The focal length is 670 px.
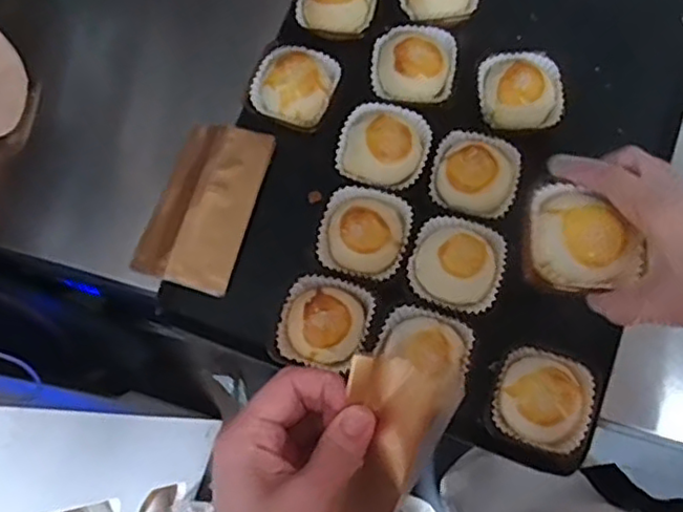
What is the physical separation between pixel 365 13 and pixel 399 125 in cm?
12.1

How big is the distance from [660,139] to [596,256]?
22.7 cm

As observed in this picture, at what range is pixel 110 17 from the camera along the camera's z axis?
854mm

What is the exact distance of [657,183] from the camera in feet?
1.17

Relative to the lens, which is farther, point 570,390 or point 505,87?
point 505,87

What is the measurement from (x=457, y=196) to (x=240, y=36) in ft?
1.78

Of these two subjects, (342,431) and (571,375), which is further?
(571,375)

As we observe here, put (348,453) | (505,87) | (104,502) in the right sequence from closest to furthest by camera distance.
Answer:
(348,453) < (505,87) < (104,502)

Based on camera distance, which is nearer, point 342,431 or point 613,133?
point 342,431

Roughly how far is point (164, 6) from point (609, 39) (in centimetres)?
57.1

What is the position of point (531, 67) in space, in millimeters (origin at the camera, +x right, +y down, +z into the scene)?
(153, -152, 535)

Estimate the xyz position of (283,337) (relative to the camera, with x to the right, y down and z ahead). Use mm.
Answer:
(-43, 61, 506)

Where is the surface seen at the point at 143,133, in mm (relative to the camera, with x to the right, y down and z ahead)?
(-266, -164, 917)

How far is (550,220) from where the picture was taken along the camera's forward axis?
38.6 centimetres

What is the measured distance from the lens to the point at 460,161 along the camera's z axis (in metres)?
0.51

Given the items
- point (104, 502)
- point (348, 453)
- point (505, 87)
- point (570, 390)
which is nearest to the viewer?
point (348, 453)

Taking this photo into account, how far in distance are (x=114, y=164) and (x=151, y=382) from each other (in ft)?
1.66

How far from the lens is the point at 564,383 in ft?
1.53

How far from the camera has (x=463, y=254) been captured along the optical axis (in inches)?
19.03

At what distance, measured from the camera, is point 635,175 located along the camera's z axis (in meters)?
0.36

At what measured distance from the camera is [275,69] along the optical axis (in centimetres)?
54.6

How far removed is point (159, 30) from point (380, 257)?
557 millimetres

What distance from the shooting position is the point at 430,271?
1.652ft
